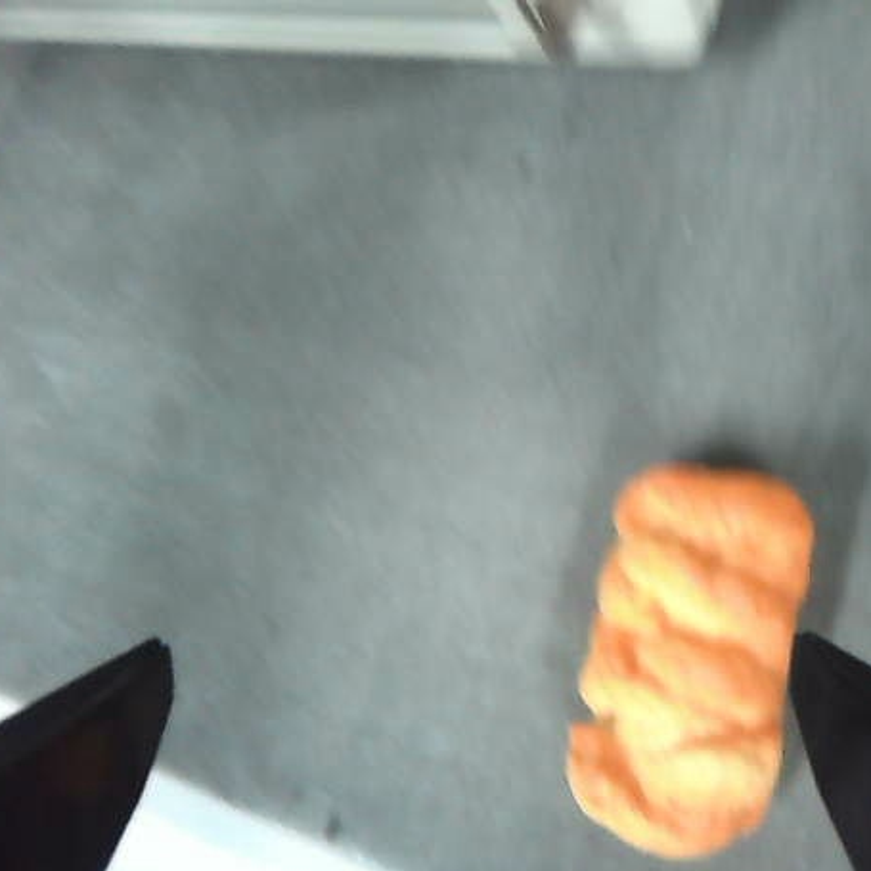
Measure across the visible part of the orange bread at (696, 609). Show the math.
Real size ≈ 10.7 cm
Edges: (659, 856), (718, 470)
Apparent size = √((718 − 659)² + (856 − 470)²) = 390 px
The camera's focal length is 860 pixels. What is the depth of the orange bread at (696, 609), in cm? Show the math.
Distance from the camera = focal length × real size ÷ apparent size = 860 × 10.7 ÷ 390 = 23.6 cm
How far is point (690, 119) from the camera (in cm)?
29.7
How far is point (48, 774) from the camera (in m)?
0.093
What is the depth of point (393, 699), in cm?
30.9
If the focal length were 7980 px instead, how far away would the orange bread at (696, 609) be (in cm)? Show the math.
Distance from the camera = focal length × real size ÷ apparent size = 7980 × 10.7 ÷ 390 = 218.9 cm
